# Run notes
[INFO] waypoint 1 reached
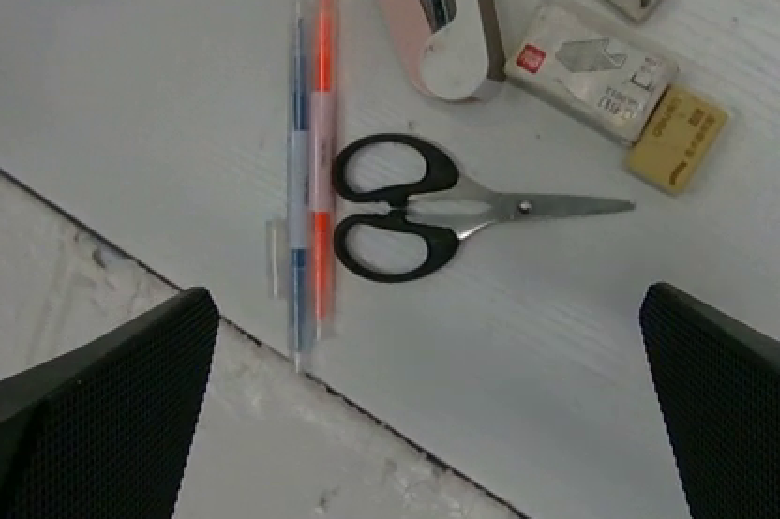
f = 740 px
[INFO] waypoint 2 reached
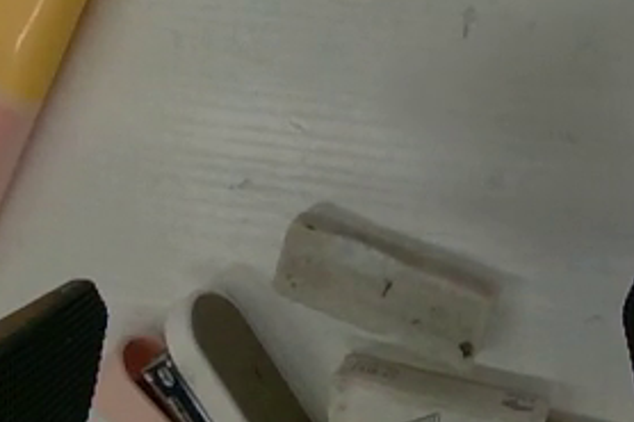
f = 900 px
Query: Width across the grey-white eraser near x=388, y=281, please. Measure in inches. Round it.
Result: 1 inch
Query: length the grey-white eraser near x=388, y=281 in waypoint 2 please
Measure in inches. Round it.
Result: 2 inches
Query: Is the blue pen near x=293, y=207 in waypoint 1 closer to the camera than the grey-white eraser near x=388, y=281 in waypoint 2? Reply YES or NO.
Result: NO
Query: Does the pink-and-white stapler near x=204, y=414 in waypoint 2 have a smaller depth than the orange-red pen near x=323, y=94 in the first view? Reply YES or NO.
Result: YES
